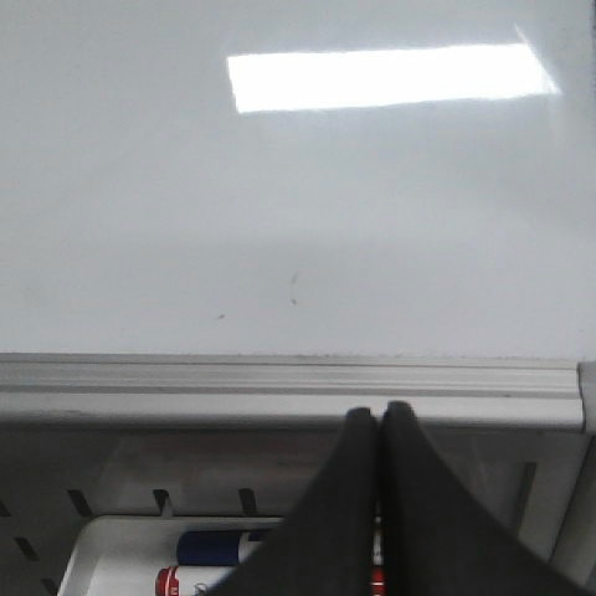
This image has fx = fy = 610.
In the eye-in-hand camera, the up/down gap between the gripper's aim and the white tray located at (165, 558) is 15.8 cm down.
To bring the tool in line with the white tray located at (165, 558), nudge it left.
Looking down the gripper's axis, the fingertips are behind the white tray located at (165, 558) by 13.5 cm.
